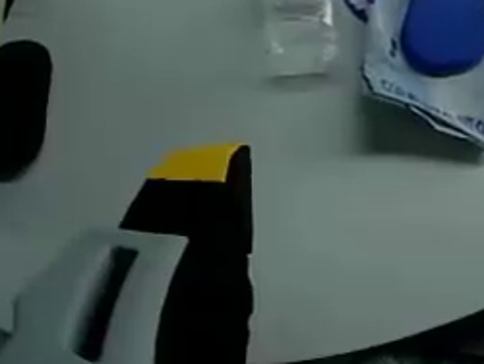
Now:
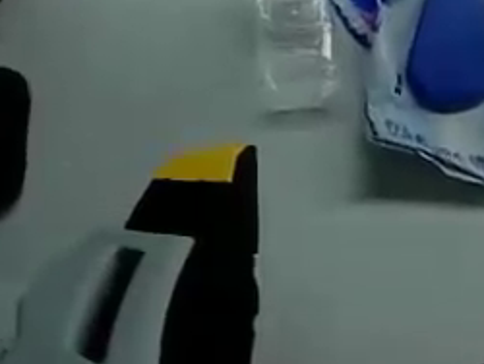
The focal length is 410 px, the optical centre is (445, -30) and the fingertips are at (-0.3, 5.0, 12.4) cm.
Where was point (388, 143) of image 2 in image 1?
[382, 97]
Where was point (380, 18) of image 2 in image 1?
out of view
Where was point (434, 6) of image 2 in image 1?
out of view
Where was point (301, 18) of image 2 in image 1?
out of view
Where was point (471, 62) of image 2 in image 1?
[460, 33]
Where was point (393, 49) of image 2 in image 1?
[388, 19]
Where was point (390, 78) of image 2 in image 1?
[385, 43]
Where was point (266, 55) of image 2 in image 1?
[273, 25]
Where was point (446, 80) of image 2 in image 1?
[437, 48]
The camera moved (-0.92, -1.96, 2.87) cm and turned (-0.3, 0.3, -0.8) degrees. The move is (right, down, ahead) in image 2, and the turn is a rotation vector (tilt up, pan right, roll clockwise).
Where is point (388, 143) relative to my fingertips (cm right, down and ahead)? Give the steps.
Same point in image 1: (382, 97)
Lens distortion: too large to triangulate
Estimated depth: about 20.6 cm
Right of the camera: about -3.1 cm
Down from the camera: about 9.4 cm
From the fingertips = (right, down, depth) - fingertips = (-3.1, 9.4, 20.6) - (-0.3, 5.0, 12.4) = (-2.8, 4.4, 8.2) cm
Between the fingers? no
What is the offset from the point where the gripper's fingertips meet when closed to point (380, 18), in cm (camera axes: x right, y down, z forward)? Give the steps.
Same point in image 1: out of view, so can't triangulate
Estimated depth: about 28.0 cm
Right of the camera = (x - centre x) * depth / focal length = (380 - 445) * 28.0 / 410 = -4.4 cm
Down from the camera = (y - centre y) * depth / focal length = (18 - (-30)) * 28.0 / 410 = 3.3 cm
From the fingertips = (right, down, depth) - fingertips = (-4.4, 3.3, 28.0) - (-0.3, 5.0, 12.4) = (-4.1, -1.7, 15.6) cm
Between the fingers? no
